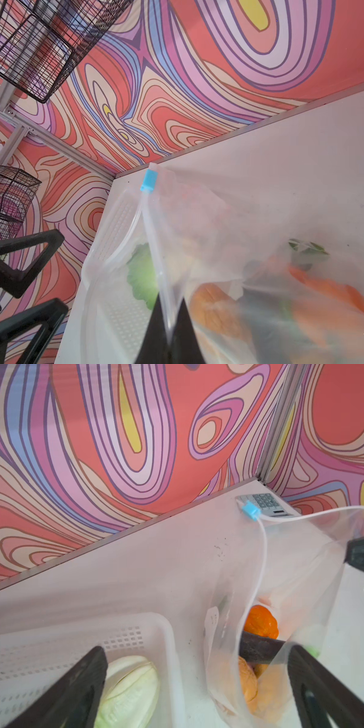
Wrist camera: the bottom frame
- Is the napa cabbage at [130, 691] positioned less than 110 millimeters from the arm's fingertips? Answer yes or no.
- no
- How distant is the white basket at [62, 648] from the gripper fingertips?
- around 309 millimeters
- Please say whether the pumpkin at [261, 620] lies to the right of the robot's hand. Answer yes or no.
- yes
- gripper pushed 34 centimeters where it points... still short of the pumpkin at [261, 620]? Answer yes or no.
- no
